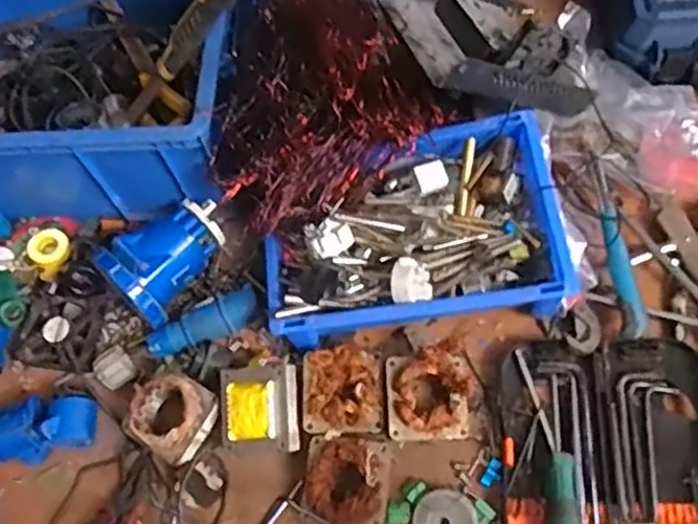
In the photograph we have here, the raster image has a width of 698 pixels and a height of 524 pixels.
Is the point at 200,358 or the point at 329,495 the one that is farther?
the point at 200,358

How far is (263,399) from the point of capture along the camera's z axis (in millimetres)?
693

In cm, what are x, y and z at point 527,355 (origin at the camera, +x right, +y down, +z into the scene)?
(18.8, 9.9, 73.5)

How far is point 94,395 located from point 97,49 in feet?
1.474

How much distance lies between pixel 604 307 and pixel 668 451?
0.540 ft

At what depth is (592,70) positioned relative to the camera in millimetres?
866

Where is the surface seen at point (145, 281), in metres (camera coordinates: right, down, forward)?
(-0.219, 0.021, 0.758)

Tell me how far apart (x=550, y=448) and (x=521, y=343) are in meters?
0.113

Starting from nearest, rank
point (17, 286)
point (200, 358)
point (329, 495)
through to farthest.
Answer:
point (329, 495) < point (200, 358) < point (17, 286)

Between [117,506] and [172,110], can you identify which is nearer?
[117,506]

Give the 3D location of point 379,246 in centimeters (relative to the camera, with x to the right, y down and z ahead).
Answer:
(3.2, -1.6, 74.2)

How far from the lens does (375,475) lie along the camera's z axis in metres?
0.674

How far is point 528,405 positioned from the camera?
722mm

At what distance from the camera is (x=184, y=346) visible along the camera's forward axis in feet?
2.520

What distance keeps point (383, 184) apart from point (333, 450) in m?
0.286

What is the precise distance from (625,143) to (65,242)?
0.674m

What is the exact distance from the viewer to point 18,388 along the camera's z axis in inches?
31.56

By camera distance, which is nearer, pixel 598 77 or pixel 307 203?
pixel 307 203

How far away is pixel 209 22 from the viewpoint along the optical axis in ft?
2.383

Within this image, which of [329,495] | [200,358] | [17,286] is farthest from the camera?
[17,286]

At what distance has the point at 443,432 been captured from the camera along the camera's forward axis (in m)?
0.703

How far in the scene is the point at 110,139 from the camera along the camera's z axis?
70.5 cm

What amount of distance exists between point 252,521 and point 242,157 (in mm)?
369
